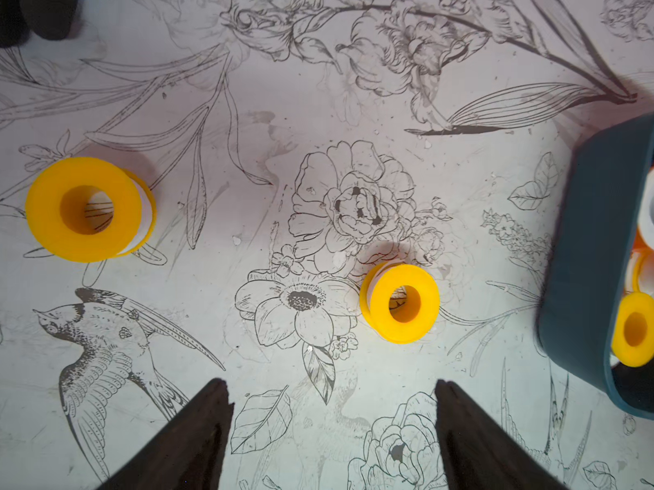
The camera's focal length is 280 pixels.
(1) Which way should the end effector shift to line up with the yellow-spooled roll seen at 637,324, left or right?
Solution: right
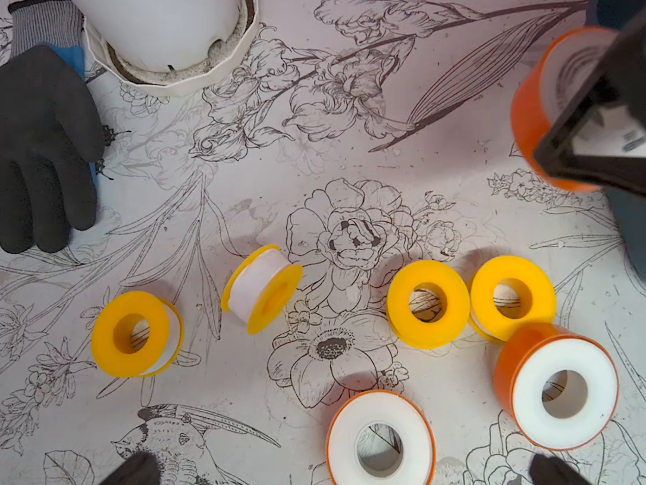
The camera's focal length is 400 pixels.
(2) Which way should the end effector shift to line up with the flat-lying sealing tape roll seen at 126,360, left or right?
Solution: left
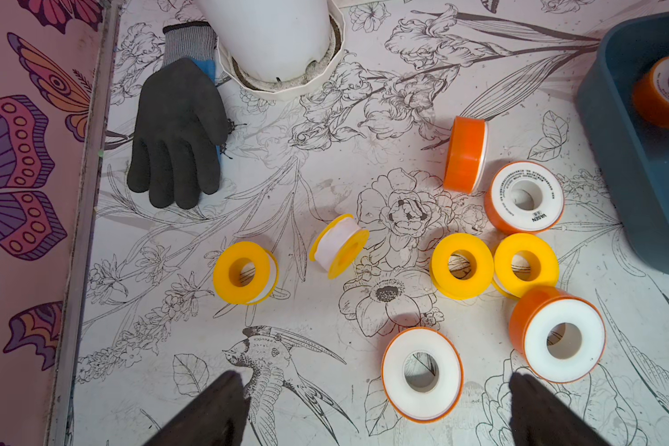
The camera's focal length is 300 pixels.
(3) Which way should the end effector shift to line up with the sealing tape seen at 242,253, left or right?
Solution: left
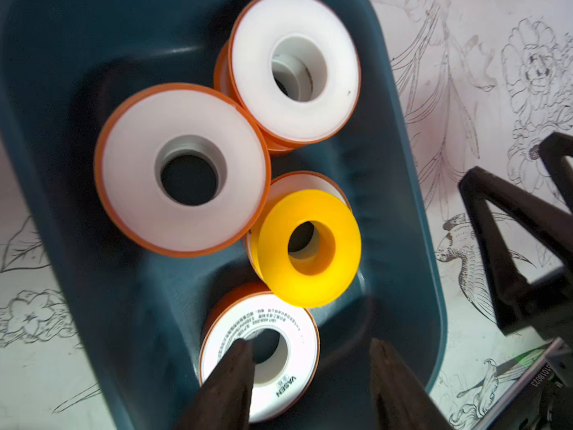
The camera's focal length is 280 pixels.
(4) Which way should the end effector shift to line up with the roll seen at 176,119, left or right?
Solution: left
